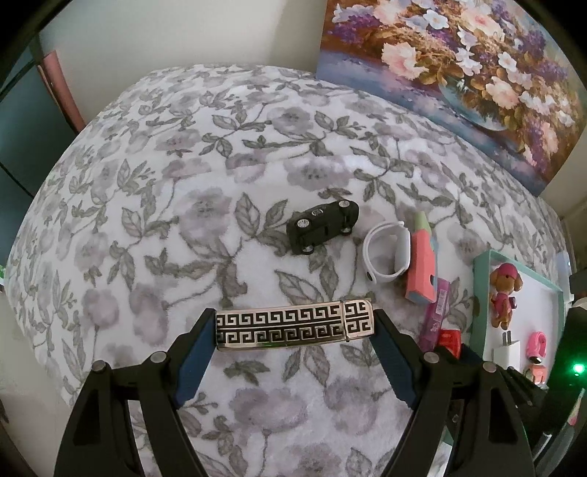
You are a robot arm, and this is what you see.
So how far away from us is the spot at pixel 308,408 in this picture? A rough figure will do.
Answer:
Roughly 157 mm
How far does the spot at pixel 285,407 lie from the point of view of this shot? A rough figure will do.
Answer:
Roughly 157 mm
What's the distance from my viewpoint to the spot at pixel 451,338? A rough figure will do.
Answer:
Roughly 161 mm
